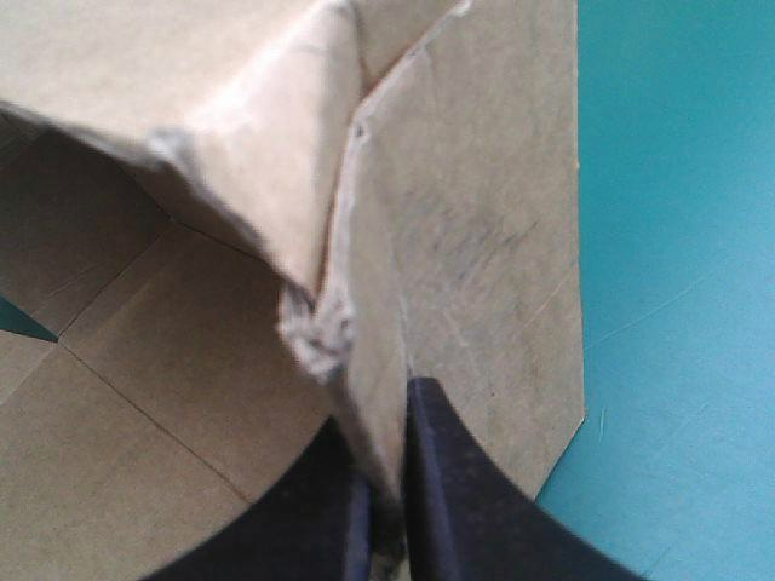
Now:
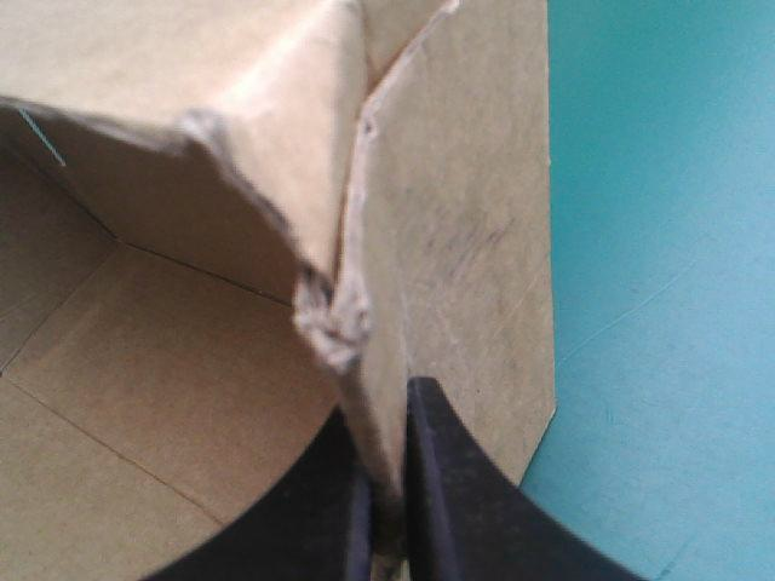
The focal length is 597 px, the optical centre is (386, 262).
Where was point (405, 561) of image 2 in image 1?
moved
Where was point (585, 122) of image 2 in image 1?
[607, 135]
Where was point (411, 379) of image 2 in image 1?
moved
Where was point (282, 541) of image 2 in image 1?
on the gripper
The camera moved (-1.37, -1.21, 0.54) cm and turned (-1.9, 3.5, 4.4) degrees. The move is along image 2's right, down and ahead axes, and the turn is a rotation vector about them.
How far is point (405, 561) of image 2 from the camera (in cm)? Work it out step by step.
Same point in image 1: it moved, so can't triangulate
Depth by eye ≈ 10.4 cm
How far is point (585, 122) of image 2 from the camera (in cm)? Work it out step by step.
Same point in image 1: (607, 135)
Lens distortion: small
With the camera's turn undone = (607, 135) rotated by (1.9, -3.5, -4.4) degrees = (557, 102)
Parallax in x = 557 - 585 = -28 px
Pixels from centre = 557 - 386 = 171 px
Depth = (focal length · move right - pixels from centre · move ahead) / parallax = (597 · (-1.37) - 171 · 0.54) / (-28) = (-817.89 - 92.34) / (-28) = -910.23 / (-28) = 32.5 cm
